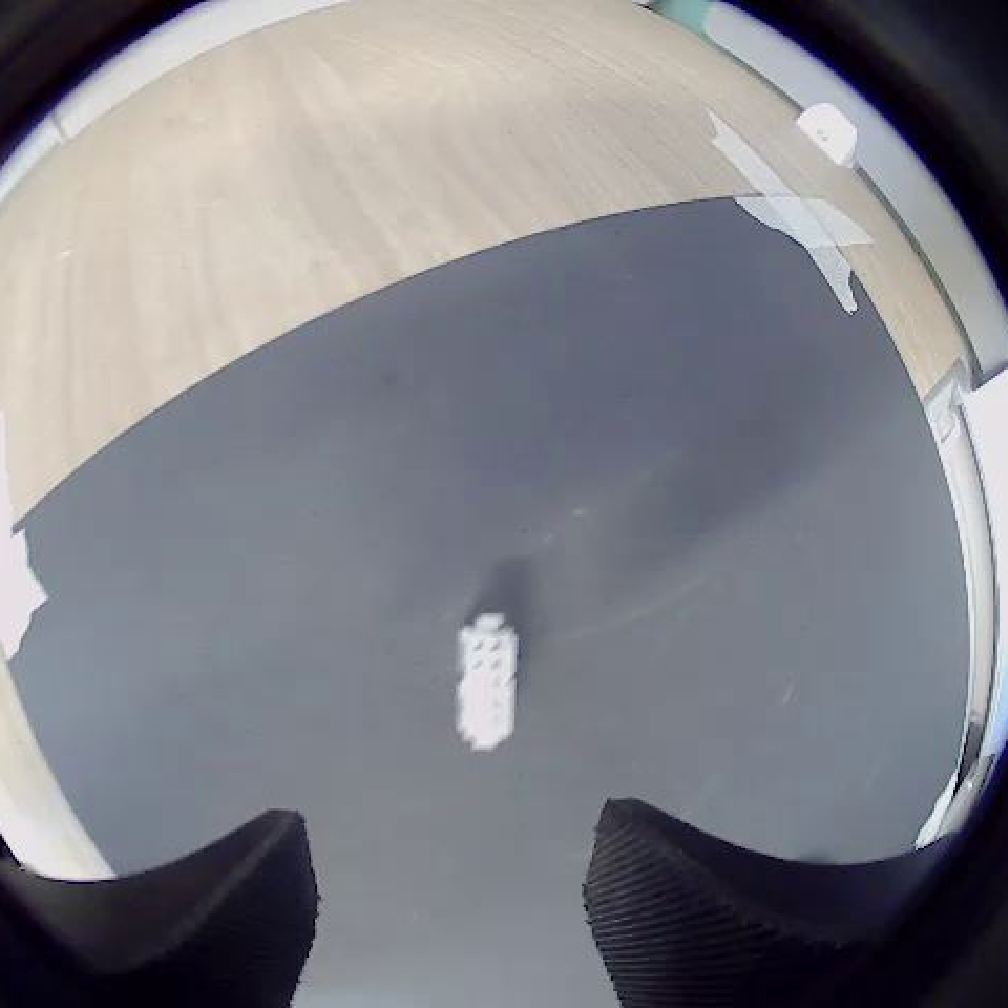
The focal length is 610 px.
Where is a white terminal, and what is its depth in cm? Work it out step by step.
Pixel: (490, 645)
Opposite edges: (461, 681), (516, 683)
Span in the image = sqrt((516 - 461)**2 + (683 - 681)**2) = 55 px
Actual span ~ 1.2 cm
Depth = focal length * actual span / span in the image = 610 * 1.2 / 55 = 13.3 cm
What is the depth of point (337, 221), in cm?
16.7
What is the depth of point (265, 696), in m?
0.144
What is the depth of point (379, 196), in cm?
16.9
